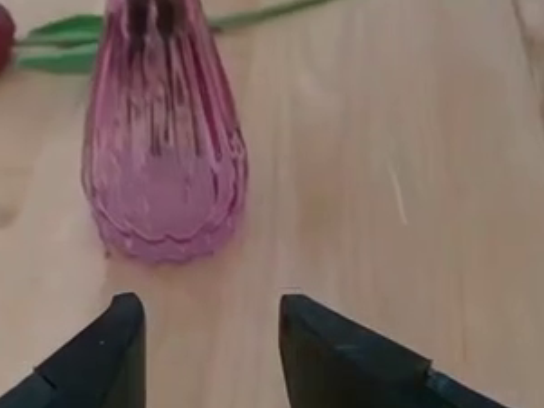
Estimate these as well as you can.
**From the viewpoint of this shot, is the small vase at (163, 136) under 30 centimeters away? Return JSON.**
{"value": true}

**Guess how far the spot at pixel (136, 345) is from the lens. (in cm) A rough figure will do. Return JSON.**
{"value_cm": 8}

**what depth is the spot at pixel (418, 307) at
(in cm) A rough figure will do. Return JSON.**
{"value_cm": 24}

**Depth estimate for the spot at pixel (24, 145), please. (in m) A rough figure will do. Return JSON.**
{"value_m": 0.27}

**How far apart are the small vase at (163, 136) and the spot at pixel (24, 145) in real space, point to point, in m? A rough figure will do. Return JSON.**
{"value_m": 0.10}

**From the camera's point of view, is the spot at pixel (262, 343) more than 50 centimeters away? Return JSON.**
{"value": false}

